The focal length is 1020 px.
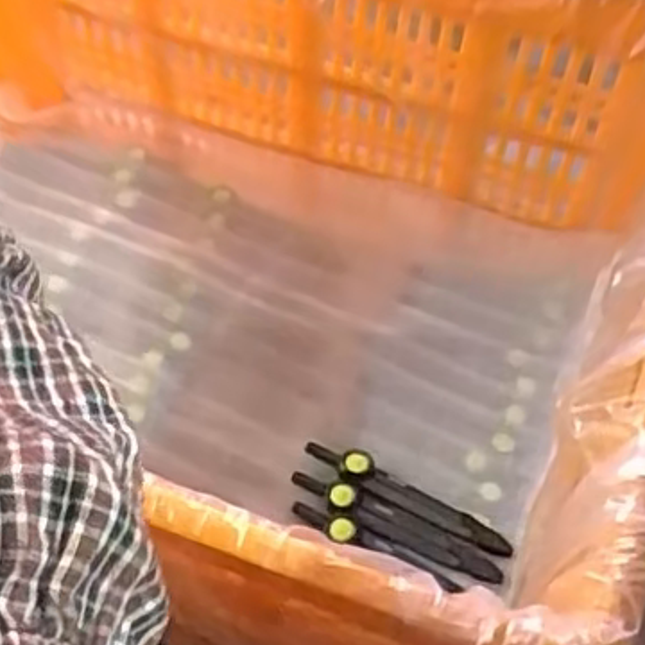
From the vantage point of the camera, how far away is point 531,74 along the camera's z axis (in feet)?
1.91

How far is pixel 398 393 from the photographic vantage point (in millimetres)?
640

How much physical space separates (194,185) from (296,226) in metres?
0.08

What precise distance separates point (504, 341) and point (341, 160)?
16.5 centimetres

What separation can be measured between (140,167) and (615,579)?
48.9 centimetres

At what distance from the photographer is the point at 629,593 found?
1.166 feet

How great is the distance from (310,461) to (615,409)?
0.24 meters

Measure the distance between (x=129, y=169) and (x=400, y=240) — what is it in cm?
20.3

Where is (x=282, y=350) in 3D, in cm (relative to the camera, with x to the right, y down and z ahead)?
(-2.7, 1.8, 65.1)

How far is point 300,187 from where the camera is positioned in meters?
0.71

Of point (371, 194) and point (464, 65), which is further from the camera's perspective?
point (371, 194)

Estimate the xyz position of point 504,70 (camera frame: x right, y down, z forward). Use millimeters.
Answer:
(101, -140, 590)

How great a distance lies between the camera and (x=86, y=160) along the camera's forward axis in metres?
0.75

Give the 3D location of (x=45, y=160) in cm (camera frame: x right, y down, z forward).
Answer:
(-20.3, -11.7, 74.4)

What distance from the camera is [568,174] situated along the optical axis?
632 millimetres

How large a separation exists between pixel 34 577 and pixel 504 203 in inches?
20.45

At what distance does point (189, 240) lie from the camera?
27.40 inches

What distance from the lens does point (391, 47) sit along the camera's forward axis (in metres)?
0.61

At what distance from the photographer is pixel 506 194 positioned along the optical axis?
2.173 ft
